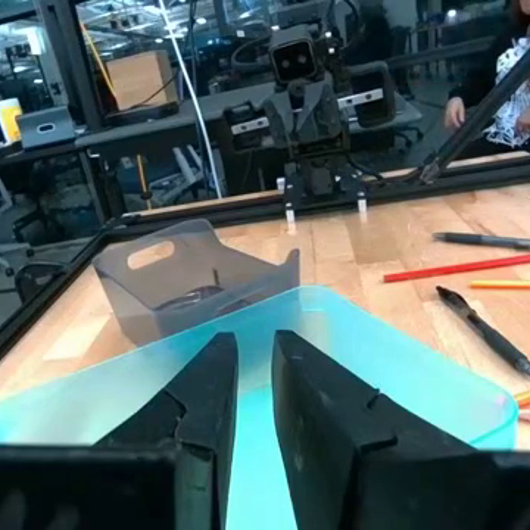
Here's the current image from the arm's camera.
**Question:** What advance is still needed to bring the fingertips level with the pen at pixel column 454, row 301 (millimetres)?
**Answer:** 293 mm

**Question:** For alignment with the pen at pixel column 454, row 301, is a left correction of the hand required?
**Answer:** no

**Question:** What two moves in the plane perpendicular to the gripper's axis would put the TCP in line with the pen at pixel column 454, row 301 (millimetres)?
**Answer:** right by 205 mm, down by 115 mm

